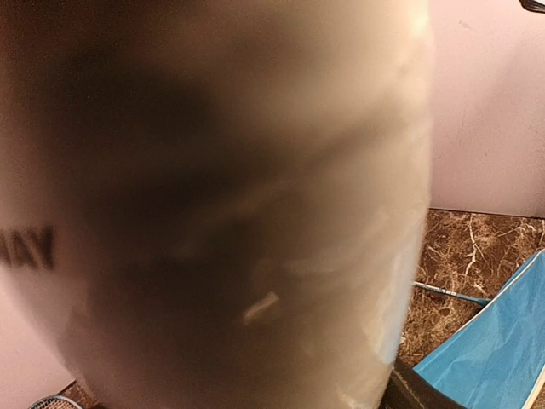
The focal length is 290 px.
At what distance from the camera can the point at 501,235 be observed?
430mm

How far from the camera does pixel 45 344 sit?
0.383 meters

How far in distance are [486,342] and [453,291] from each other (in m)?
0.135

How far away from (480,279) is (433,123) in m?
0.359

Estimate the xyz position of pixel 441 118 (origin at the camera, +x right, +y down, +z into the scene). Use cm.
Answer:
(39.0, -19.4, 54.5)

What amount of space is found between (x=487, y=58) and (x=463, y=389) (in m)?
0.574

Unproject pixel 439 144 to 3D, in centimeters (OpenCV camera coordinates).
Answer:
(39.9, -14.0, 57.6)

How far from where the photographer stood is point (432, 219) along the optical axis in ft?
1.827

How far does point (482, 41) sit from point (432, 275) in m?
0.466

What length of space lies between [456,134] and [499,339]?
45.7cm

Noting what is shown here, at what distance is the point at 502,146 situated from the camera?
47.2cm

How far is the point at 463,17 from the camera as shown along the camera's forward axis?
15.75 inches

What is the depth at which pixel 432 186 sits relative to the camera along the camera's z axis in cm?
63.4

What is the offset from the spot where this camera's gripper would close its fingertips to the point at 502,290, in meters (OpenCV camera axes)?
(0.315, 0.058, 0.196)

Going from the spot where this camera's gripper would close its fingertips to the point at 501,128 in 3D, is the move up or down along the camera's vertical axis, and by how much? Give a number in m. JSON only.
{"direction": "up", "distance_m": 0.217}

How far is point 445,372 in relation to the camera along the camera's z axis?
24.1 cm

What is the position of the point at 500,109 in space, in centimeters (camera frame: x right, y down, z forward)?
(48.4, -19.8, 44.3)

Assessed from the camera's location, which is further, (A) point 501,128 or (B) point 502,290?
(A) point 501,128

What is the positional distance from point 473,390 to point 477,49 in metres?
0.584

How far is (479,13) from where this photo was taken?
1.225ft

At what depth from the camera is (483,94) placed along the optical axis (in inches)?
17.91
